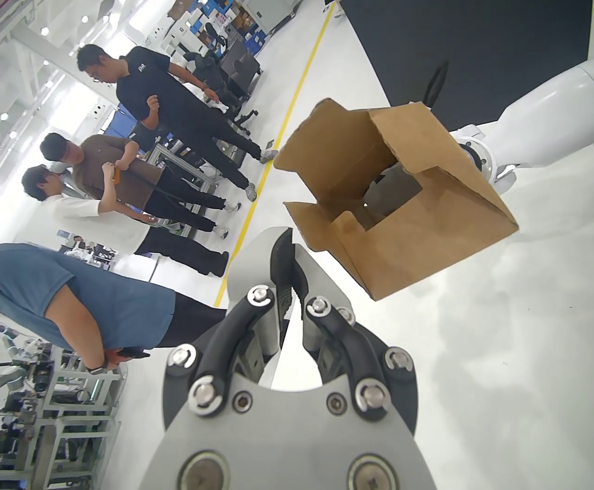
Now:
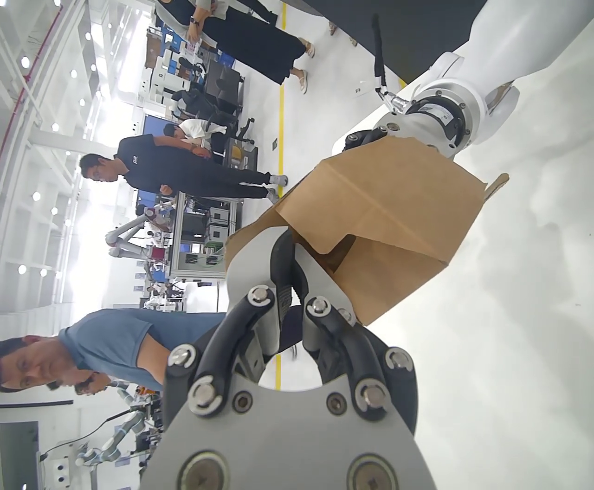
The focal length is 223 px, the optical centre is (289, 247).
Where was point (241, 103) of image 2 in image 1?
[250, 93]
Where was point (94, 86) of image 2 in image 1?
[105, 9]
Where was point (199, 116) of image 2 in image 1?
[205, 84]
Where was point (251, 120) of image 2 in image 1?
[255, 113]
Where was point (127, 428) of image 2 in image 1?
[2, 383]
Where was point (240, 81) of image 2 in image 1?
[257, 73]
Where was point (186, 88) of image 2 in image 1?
[202, 53]
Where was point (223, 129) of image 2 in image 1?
[225, 108]
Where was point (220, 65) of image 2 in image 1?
[244, 48]
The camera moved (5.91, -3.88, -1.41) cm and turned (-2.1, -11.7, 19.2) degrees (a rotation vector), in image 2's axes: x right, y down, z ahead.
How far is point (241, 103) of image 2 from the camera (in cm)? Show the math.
Match in image 1: (250, 93)
Lens distortion: small
Corrected for the turn = (250, 93) rotated by (2.1, 11.7, -19.2) degrees = (246, 101)
Shift in x = 246 - 241 = 5 px, too small to triangulate
Depth by eye ≈ 404.8 cm
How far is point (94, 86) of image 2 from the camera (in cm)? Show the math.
Match in image 1: (105, 9)
Lens distortion: too large to triangulate
Depth by eye ≈ 565.1 cm
